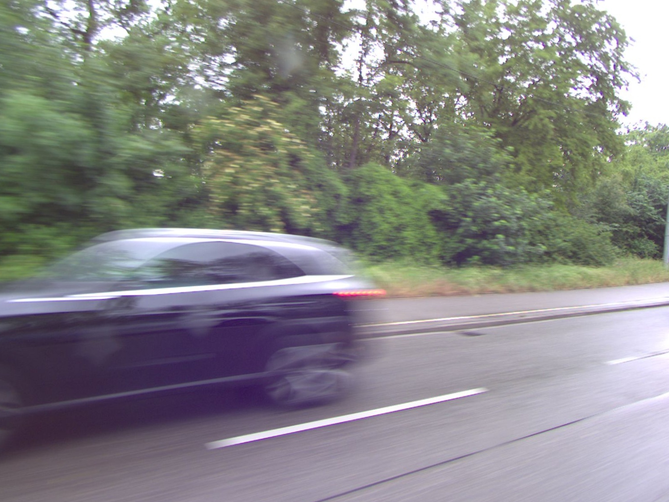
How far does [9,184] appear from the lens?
31.9 feet

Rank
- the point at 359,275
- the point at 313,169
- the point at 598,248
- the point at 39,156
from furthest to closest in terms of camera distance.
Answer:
the point at 598,248
the point at 313,169
the point at 39,156
the point at 359,275

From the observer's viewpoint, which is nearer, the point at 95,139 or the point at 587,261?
the point at 95,139

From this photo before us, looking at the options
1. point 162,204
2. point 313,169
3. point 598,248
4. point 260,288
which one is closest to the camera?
point 260,288

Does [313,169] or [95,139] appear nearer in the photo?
[95,139]

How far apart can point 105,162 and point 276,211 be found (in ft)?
16.7

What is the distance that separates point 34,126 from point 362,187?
37.8 feet

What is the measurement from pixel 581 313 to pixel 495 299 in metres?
2.15

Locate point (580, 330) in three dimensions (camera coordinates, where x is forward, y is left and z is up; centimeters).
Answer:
(906, -503, -157)

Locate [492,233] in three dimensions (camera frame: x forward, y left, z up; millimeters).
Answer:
(16626, -5912, 629)

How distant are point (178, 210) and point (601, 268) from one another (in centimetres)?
1775

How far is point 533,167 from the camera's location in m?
23.8

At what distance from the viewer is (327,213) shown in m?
16.6

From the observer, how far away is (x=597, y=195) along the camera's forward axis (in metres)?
31.4

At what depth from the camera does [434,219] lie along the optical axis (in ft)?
56.0

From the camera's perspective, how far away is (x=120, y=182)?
1043cm

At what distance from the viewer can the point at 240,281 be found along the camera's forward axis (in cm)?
456

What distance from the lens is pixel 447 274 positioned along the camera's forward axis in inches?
545

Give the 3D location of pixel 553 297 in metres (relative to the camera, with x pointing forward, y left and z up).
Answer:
(13.92, -6.86, -1.40)

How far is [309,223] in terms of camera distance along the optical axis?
14146 mm

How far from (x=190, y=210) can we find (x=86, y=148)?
11.1ft

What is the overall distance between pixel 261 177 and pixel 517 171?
13801mm

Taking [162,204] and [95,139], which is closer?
[95,139]
